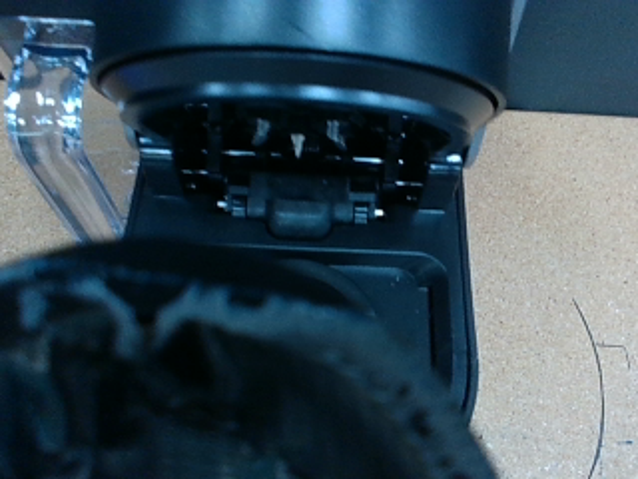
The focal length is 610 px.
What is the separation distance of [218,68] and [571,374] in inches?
16.78

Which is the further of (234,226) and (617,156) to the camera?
(617,156)

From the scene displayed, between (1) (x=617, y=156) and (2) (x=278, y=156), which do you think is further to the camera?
(1) (x=617, y=156)

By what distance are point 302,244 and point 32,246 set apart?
14.62 inches

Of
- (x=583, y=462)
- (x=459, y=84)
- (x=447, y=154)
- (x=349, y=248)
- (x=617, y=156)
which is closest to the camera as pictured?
(x=459, y=84)

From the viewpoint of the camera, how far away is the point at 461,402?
0.188 metres

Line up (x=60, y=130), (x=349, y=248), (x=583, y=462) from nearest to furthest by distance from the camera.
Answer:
1. (x=349, y=248)
2. (x=60, y=130)
3. (x=583, y=462)

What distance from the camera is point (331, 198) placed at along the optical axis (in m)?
0.210

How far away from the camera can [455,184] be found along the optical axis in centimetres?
20.6

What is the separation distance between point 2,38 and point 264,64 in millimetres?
166

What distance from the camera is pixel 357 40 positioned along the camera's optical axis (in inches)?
4.80

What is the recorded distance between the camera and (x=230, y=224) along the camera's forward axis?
0.212 metres

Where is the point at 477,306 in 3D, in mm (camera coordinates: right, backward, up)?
(120, -494, -54)

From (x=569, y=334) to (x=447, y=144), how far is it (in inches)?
14.40

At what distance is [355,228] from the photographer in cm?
21.4

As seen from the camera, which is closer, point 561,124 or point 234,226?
point 234,226

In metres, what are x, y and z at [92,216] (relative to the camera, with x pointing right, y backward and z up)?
(-0.108, -0.281, 0.010)

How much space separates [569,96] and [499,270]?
0.603ft

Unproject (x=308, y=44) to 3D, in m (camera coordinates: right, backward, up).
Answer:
(-0.004, -0.121, 0.038)

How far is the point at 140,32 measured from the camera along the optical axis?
0.127 metres

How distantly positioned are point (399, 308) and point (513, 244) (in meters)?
0.337

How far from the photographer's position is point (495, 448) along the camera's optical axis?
17.46 inches

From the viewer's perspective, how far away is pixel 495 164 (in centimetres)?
55.5
